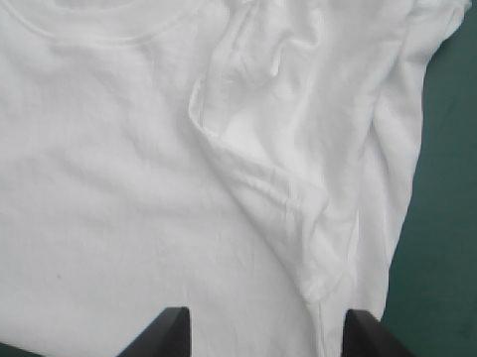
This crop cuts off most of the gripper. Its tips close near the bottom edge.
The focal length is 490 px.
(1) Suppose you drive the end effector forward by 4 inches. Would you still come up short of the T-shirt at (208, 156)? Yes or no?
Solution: Yes.
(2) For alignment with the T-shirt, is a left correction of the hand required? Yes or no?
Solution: Yes.
